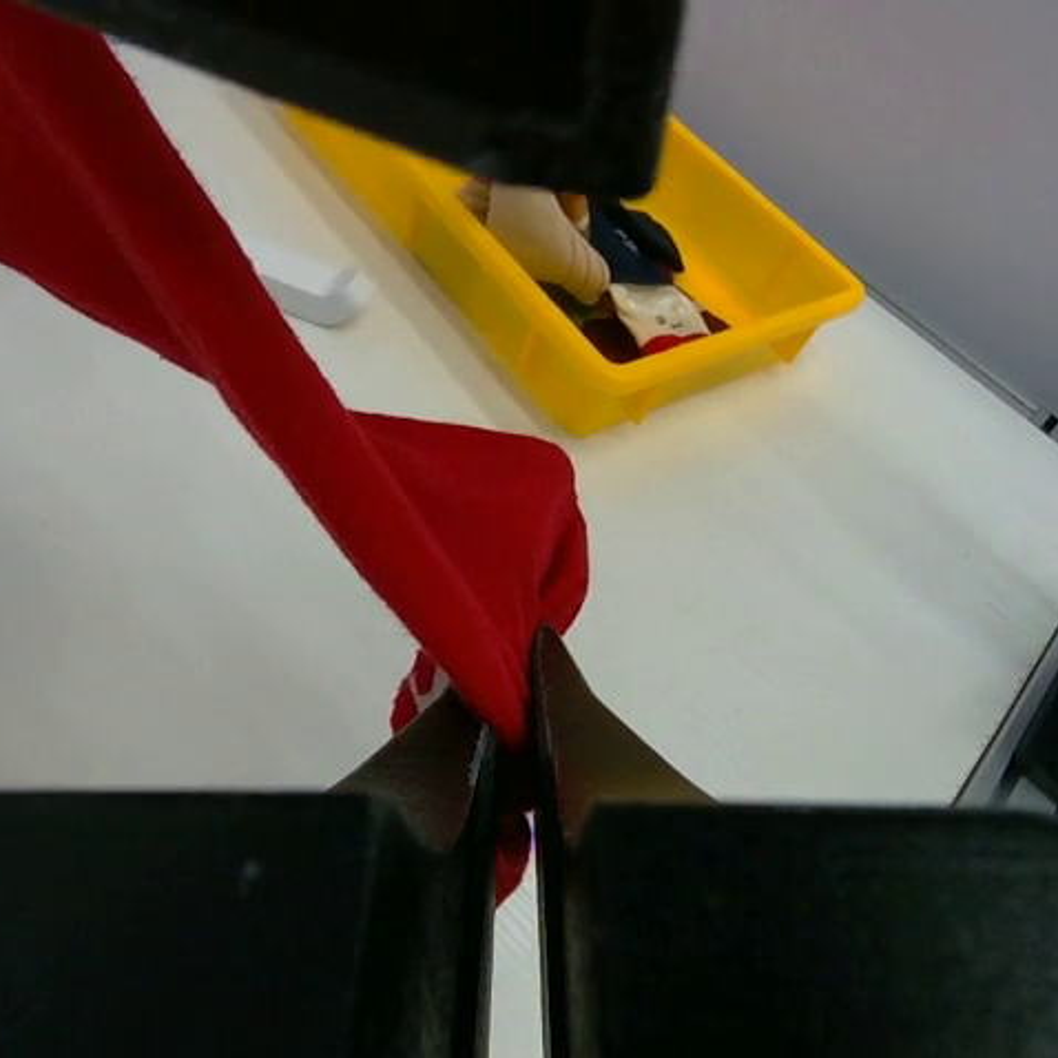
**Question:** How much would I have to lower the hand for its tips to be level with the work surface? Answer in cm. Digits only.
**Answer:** 20.5

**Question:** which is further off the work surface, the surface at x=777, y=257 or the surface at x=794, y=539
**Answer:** surface at x=777, y=257

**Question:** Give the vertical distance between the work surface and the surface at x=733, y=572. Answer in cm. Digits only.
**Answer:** 0.0

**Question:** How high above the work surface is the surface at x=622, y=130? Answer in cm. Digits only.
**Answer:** 31.1

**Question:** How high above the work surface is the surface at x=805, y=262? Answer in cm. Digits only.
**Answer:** 5.1

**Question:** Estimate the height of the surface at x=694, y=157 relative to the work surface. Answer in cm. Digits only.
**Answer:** 5.4

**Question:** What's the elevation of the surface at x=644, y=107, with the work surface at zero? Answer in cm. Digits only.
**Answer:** 31.2

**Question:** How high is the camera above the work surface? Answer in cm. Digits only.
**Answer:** 33.0

